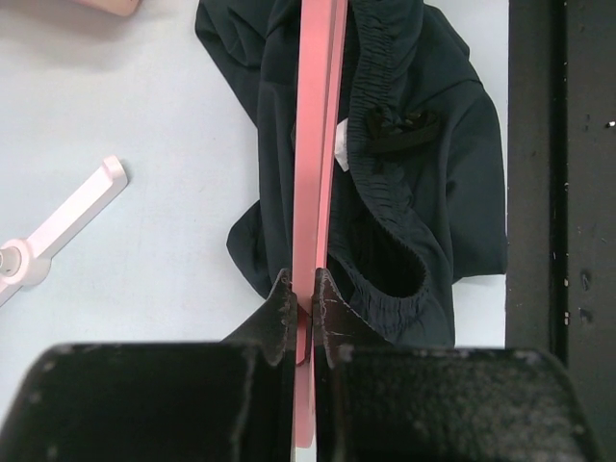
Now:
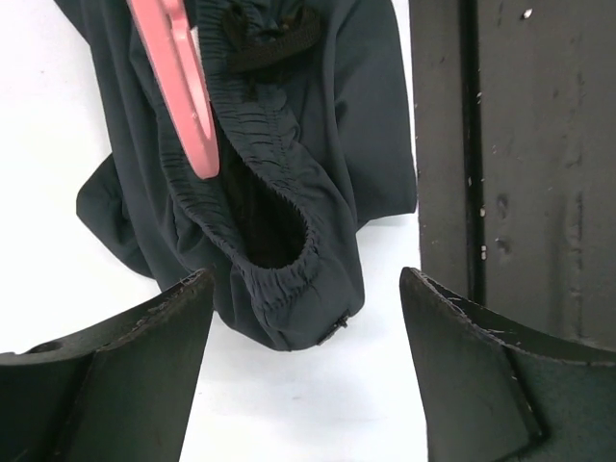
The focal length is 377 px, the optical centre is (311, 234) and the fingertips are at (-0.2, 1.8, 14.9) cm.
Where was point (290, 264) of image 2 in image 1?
[411, 296]
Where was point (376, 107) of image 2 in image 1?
[479, 187]
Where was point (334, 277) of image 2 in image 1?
[436, 317]
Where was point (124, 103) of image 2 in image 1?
[279, 166]
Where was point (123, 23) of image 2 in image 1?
[288, 111]
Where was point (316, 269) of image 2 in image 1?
[424, 306]
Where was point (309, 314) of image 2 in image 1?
[415, 343]
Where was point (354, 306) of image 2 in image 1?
[448, 346]
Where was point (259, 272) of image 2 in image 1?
[387, 299]
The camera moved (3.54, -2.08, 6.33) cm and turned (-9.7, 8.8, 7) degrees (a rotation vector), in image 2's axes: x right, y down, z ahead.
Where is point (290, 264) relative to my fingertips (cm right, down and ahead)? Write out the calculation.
Match in image 1: (411, 296)
Lens distortion: small
With the camera's turn undone = (411, 296) rotated by (9.7, -8.8, -7) degrees = (353, 222)
Disparity in x = 353 − 290 = 63 px
Pixels from centre = 353 − 311 = 42 px
Depth = (focal length × move right − pixels from centre × move ahead) / disparity = (377 × 3.54 − 42 × 6.33) / 63 = (1334.58 − 265.86) / 63 = 1068.72 / 63 = 17.0 cm
Right of the camera = (x − centre x) × depth / focal length = (290 − 311) × 17.0 / 377 = -0.9 cm
Down from the camera = (y − centre y) × depth / focal length = (264 − 234) × 17.0 / 377 = 1.4 cm
Offset = (right, down, depth) − fingertips = (-0.9, 1.4, 17.0) − (-0.2, 1.8, 14.9) = (-0.7, -0.4, 2.1) cm
If I closed now, would that point be between the fingertips? maybe
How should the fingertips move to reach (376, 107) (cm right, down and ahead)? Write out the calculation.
Match in image 1: (479, 187)
Lens distortion: small
With the camera's turn undone = (479, 187) rotated by (9.7, -8.8, -7) degrees = (408, 108)
Disparity in x = 408 − 376 = 32 px
Pixels from centre = 408 − 311 = 97 px
Depth = (focal length × move right − pixels from centre × move ahead) / disparity = (377 × 3.54 − 97 × 6.33) / 32 = (1334.58 − 614.01) / 32 = 720.57 / 32 = 22.5 cm
Right of the camera = (x − centre x) × depth / focal length = (376 − 311) × 22.5 / 377 = 3.9 cm
Down from the camera = (y − centre y) × depth / focal length = (107 − 234) × 22.5 / 377 = -7.6 cm
Offset = (right, down, depth) − fingertips = (3.9, -7.6, 22.5) − (-0.2, 1.8, 14.9) = (4.1, -9.4, 7.6) cm
If I closed now, would that point be between the fingertips? no
